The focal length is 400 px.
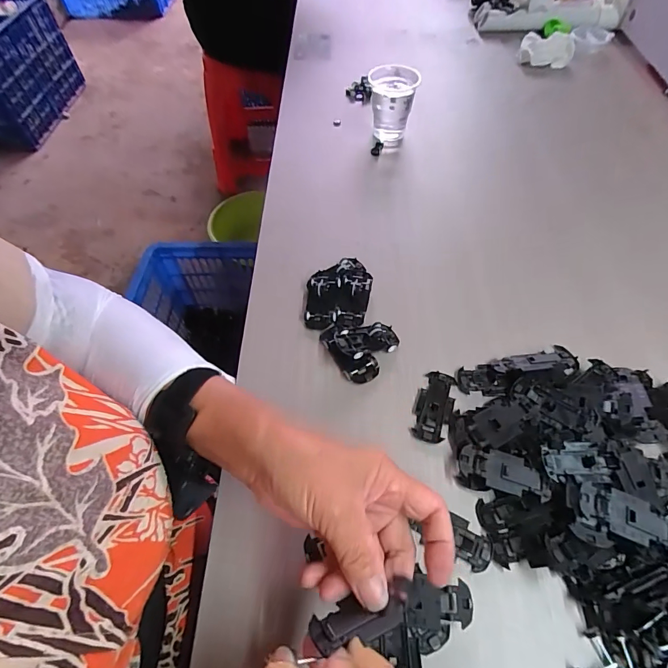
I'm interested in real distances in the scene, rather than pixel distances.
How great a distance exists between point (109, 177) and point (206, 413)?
182.1 cm

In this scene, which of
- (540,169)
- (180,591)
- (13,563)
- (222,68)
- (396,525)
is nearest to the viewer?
(13,563)

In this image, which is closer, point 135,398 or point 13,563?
point 13,563

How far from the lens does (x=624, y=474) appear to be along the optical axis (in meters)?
0.29

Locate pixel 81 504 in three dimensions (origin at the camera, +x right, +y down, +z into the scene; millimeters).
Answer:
(-131, 88, 208)

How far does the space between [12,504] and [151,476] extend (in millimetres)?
80

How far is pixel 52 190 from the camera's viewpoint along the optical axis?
1.63 m

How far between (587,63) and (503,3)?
0.19 meters

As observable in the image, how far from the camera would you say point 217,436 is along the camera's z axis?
260mm

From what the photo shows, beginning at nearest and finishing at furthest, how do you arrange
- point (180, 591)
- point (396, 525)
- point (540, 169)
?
1. point (396, 525)
2. point (180, 591)
3. point (540, 169)

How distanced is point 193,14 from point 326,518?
1498mm

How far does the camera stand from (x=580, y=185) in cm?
64.7

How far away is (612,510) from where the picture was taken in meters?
0.27

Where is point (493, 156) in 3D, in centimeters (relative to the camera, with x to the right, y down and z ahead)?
(26.4, -29.5, 66.6)

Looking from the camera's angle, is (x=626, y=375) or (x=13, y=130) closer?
(x=626, y=375)

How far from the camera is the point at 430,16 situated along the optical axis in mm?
809

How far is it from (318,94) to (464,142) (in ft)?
0.82

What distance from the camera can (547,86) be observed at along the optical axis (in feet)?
2.04

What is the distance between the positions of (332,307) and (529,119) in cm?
49.6

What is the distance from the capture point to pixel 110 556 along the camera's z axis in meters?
0.21

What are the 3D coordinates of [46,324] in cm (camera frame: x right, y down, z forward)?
(-19.5, -0.7, 27.2)

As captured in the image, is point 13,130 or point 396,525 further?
point 13,130

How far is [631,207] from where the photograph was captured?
630 mm
